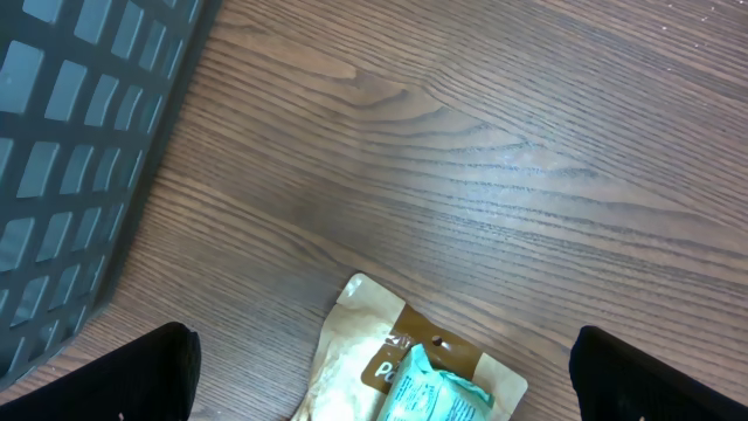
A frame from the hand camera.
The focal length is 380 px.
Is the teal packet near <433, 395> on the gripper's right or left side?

right

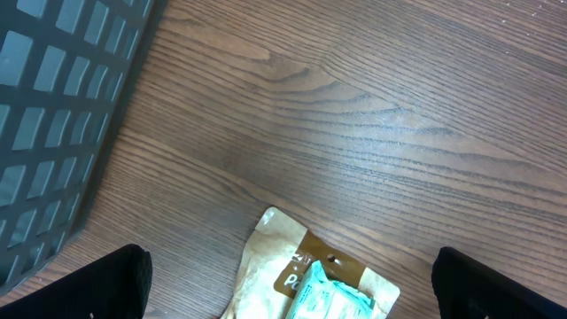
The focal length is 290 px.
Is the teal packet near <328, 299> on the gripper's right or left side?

right

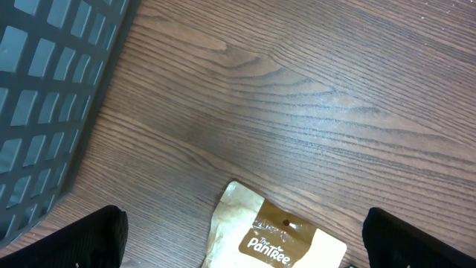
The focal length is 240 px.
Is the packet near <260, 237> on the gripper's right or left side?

right

